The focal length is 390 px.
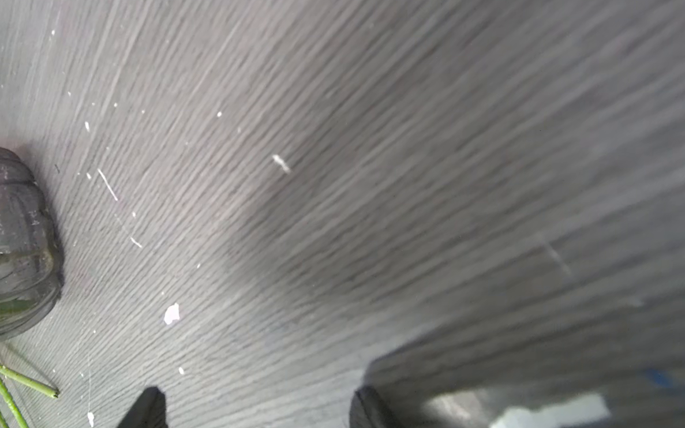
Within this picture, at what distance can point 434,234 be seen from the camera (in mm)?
81

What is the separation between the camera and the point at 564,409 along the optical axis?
0.078 m

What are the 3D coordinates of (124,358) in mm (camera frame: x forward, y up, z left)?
(170, -64, 102)

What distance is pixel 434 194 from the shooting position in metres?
0.079

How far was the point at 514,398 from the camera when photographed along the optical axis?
0.082 metres

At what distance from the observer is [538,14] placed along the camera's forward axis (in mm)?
64

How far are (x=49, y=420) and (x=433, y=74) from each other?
0.349 meters

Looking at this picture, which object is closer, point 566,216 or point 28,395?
point 566,216

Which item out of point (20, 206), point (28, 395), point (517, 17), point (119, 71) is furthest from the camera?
point (28, 395)

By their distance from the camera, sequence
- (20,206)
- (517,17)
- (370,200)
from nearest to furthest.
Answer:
1. (517,17)
2. (370,200)
3. (20,206)

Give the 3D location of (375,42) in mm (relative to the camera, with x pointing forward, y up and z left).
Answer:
(76, 32, -6)

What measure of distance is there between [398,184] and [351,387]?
2.01 inches

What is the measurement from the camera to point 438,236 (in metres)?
0.081

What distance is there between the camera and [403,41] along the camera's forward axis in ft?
0.242

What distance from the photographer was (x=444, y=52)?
7.1 centimetres

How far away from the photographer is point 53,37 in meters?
0.138

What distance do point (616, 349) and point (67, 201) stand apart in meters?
0.201

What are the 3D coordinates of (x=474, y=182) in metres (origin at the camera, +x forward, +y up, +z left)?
(0.075, 0.006, -0.023)

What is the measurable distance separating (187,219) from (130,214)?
0.120ft

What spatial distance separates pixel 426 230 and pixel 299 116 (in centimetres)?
3.7

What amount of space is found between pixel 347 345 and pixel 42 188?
0.603 ft

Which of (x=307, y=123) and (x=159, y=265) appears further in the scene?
(x=159, y=265)

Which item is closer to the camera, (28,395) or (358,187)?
(358,187)
